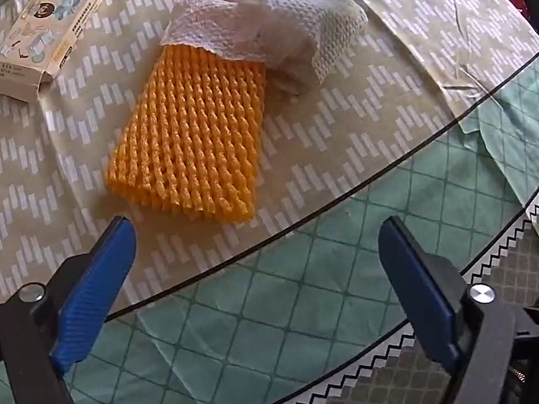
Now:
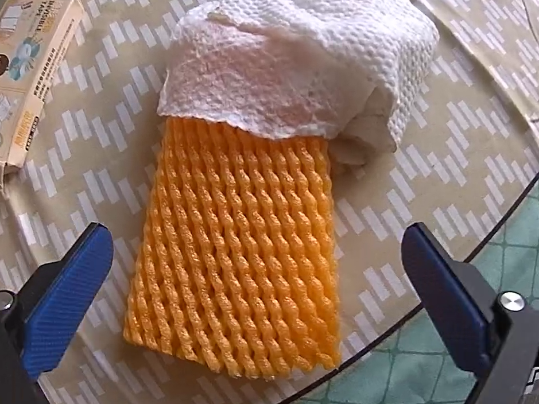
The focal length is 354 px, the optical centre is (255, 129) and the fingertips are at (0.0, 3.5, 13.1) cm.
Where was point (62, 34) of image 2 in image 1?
out of view
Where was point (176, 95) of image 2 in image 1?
[173, 33]
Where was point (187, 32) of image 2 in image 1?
out of view
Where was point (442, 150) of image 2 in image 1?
[360, 94]
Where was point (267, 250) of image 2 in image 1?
[213, 122]
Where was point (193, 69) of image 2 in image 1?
[187, 19]
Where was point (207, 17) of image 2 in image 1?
out of view
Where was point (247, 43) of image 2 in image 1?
[223, 5]
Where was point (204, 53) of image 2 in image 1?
[195, 10]
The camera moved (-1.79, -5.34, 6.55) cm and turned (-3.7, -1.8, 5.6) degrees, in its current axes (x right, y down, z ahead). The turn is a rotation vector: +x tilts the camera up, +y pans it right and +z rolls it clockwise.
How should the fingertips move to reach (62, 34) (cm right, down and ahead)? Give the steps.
Same point in image 1: out of view, so can't triangulate
Estimated depth ≈ 16.7 cm
Right of the camera ≈ -10.6 cm
Down from the camera ≈ -5.2 cm
From the fingertips = (right, down, depth) - fingertips = (-10.6, -5.2, 16.7) - (0.0, 3.5, 13.1) = (-10.6, -8.7, 3.6) cm
Between the fingers? no
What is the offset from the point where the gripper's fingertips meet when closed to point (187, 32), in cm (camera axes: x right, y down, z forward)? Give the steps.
Same point in image 1: out of view, so can't triangulate
Estimated depth ≈ 15.0 cm
Right of the camera ≈ -3.0 cm
Down from the camera ≈ -4.3 cm
From the fingertips = (right, down, depth) - fingertips = (-3.0, -4.3, 15.0) - (0.0, 3.5, 13.1) = (-3.0, -7.8, 1.9) cm
Between the fingers? no
